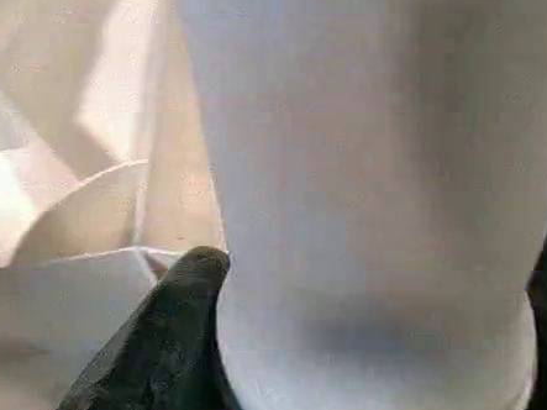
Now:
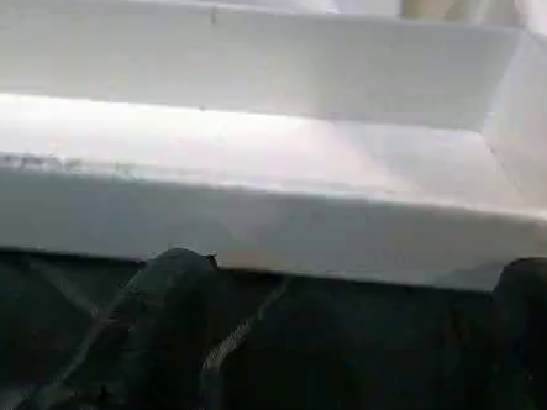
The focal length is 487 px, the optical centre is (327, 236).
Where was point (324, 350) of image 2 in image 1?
out of view
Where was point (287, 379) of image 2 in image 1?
out of view
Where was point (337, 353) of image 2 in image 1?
out of view
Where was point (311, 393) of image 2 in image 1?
out of view
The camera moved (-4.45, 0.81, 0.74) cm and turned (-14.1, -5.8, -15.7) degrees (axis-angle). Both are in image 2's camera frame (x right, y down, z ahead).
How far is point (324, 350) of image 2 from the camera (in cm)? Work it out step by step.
Match in image 1: out of view, so can't triangulate
Depth ≈ 12.2 cm
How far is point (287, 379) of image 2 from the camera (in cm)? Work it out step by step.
Match in image 1: out of view, so can't triangulate
Depth ≈ 11.8 cm
